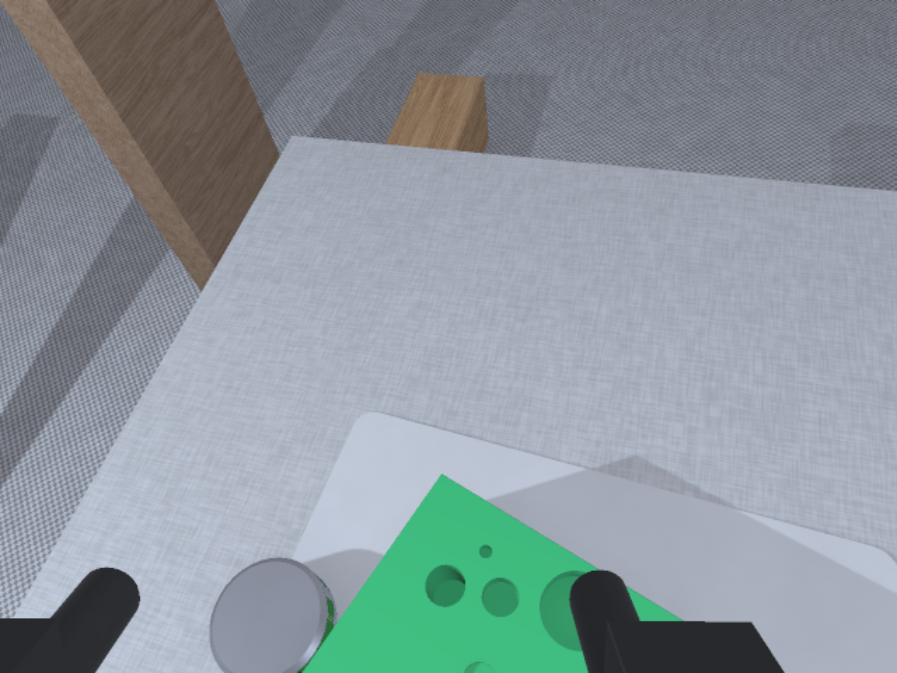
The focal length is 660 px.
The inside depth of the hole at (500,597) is 0.011m.
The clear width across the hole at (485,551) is 0.009m.
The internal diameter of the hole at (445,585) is 0.026m.
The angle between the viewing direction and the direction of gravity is 35°.
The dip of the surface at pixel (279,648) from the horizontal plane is 0°.
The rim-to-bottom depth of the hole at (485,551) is 0.008m.
